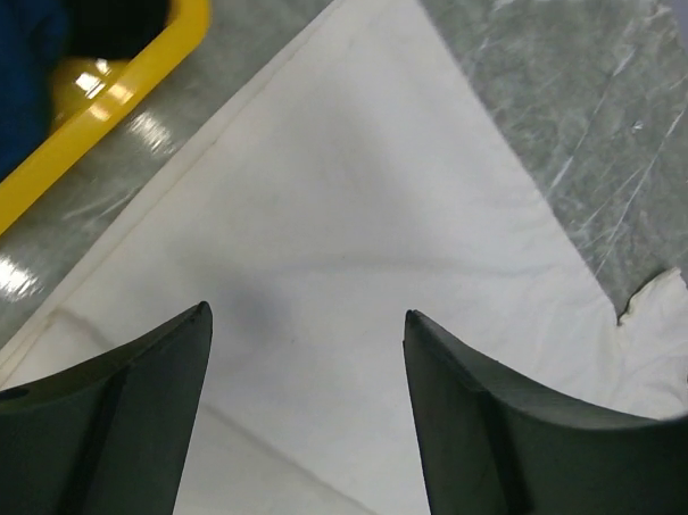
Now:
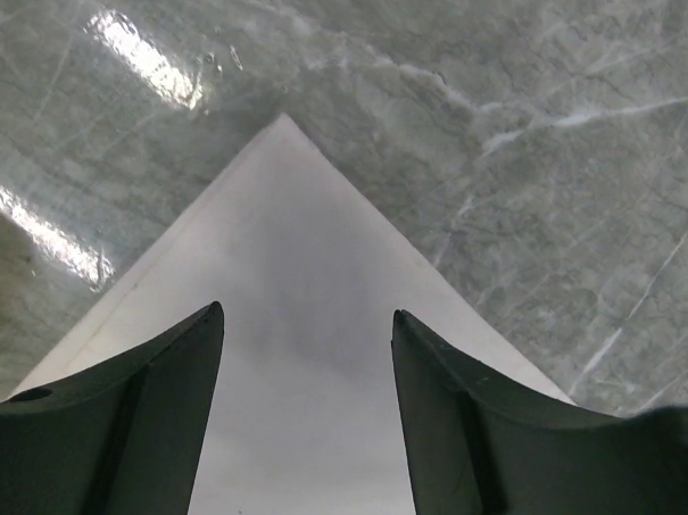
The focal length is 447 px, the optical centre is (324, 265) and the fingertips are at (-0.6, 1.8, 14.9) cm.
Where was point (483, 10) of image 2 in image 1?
out of view
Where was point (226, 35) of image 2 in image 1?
out of view
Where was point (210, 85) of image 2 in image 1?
out of view
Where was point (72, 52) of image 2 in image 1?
out of view
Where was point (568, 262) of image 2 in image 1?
[541, 98]
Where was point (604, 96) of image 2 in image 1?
out of view
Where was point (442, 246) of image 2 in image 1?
[471, 70]
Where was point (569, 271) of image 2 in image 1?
[542, 105]
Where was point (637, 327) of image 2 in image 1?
[581, 158]
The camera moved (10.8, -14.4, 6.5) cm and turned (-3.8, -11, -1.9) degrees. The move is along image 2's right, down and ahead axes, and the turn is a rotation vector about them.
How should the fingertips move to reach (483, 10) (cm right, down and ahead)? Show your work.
Same point in image 1: out of view, so can't triangulate
Estimated depth ≈ 18.5 cm
Right of the camera ≈ 6.7 cm
Down from the camera ≈ -10.7 cm
From the fingertips = (right, down, depth) - fingertips = (6.7, -10.7, 18.5) - (-0.6, 1.8, 14.9) = (7.3, -12.5, 3.6) cm
Is that point where the fingertips would close? no
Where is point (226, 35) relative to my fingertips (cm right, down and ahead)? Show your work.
Same point in image 1: out of view, so can't triangulate
Estimated depth ≈ 16.6 cm
Right of the camera = (x - centre x) * depth / focal length = (226 - 324) * 16.6 / 447 = -3.6 cm
Down from the camera = (y - centre y) * depth / focal length = (35 - 265) * 16.6 / 447 = -8.5 cm
From the fingertips = (right, down, depth) - fingertips = (-3.6, -8.5, 16.6) - (-0.6, 1.8, 14.9) = (-3.0, -10.3, 1.7) cm
Is that point where the fingertips would close? no
